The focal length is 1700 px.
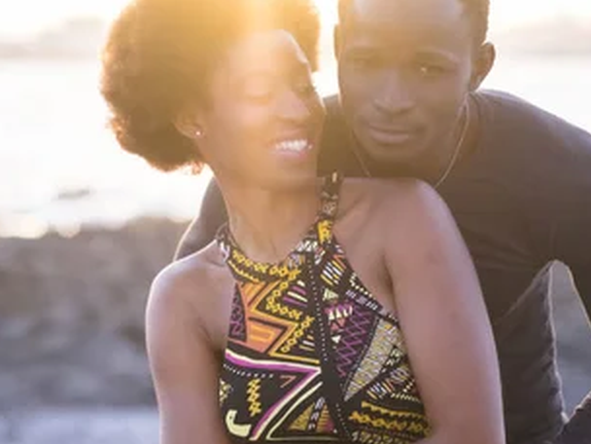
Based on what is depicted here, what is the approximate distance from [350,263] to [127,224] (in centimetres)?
1651

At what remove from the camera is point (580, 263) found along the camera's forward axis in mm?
2934

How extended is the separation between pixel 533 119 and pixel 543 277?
0.30 meters

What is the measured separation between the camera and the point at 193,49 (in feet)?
8.31

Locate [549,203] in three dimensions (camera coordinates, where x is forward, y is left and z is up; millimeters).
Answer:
(2886, -428, 31)

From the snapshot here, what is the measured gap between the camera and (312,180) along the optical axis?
248cm

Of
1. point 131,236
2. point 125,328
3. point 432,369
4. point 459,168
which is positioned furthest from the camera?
point 131,236

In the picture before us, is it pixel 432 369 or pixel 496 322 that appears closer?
pixel 432 369

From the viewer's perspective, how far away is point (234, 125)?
247 cm

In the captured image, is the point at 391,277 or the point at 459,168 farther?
the point at 459,168

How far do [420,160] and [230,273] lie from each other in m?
0.43

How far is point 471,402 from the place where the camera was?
7.65 feet

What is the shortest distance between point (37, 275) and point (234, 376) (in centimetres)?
1483

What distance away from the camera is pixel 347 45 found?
8.79ft

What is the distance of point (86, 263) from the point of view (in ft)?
56.6

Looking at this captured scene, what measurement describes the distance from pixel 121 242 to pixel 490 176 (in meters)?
15.3

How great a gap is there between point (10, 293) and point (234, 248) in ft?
47.7

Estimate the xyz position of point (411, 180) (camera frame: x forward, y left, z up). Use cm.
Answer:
(247, -17, 6)

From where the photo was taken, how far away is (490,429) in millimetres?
2360

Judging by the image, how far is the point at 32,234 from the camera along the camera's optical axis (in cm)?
1890

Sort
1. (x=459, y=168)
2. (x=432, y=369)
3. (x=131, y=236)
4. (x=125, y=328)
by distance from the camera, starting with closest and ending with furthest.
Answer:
(x=432, y=369) → (x=459, y=168) → (x=125, y=328) → (x=131, y=236)

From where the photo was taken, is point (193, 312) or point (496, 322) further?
point (496, 322)

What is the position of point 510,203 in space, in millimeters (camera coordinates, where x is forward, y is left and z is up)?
(2869, -360, 31)
